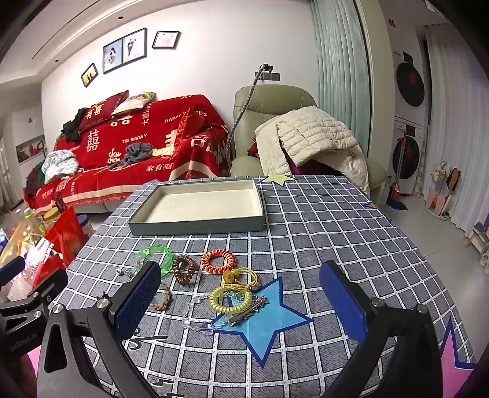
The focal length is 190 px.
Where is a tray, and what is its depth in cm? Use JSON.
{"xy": [221, 206], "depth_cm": 46.8}
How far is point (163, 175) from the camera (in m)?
1.161
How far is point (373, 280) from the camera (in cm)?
23.2
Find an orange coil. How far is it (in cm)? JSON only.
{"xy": [229, 257], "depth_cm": 30.0}
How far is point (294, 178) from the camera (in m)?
0.609
